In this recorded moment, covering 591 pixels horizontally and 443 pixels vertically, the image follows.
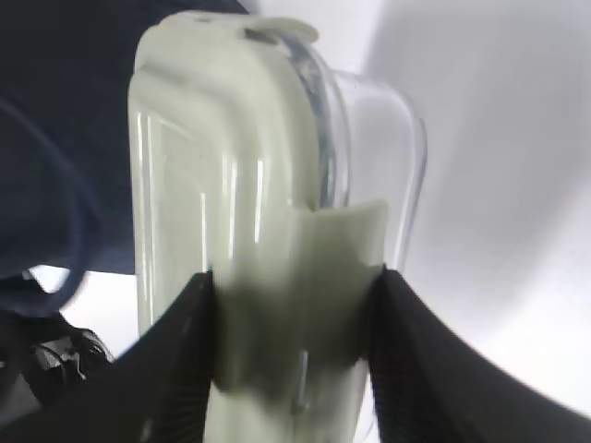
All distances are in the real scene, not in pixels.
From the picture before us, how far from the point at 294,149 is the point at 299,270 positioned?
0.03m

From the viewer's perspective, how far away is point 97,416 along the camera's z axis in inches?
2.40

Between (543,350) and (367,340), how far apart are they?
0.16m

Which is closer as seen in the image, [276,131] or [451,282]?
[276,131]

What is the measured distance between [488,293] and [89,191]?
23.6cm

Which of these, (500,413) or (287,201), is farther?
(287,201)

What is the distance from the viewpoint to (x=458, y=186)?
248mm

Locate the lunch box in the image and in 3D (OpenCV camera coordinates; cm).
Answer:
(240, 184), at (-1.2, -0.4, 9.5)

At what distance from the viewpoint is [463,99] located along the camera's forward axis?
0.25 meters

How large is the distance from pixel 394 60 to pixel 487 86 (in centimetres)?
6.0

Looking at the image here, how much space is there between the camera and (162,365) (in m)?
0.07

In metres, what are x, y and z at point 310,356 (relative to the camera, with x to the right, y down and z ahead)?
(0.003, 0.033, 0.100)

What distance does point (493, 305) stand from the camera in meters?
0.24

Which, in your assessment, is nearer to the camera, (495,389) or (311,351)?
(495,389)

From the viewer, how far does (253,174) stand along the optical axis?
94 millimetres

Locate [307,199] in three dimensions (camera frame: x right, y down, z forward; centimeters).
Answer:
(0.2, -0.1, 9.0)

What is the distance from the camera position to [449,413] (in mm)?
61

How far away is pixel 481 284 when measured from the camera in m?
0.24
